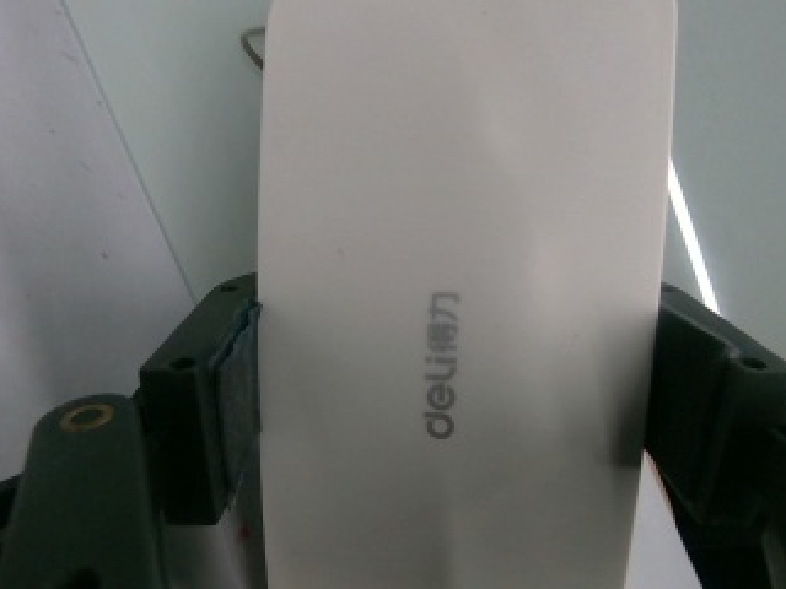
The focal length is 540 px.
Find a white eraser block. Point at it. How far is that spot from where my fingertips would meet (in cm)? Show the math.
Where the fingertips would meet: pixel (439, 325), depth: about 11.2 cm
White eraser block: pixel (465, 155), depth: about 8.3 cm
Ahead = object depth - fingertip depth = 8.3 - 11.2 = -2.9 cm
Right of the fingertips: about 0.2 cm
Down from the fingertips: about -2.8 cm
Distance = sqrt(ahead^2 + right^2 + down^2) = sqrt((-2.9)^2 + 0.2^2 + (-2.8)^2) = 4.0 cm
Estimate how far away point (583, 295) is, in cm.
8.4
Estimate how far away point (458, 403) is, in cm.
8.6
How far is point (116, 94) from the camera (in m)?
0.12
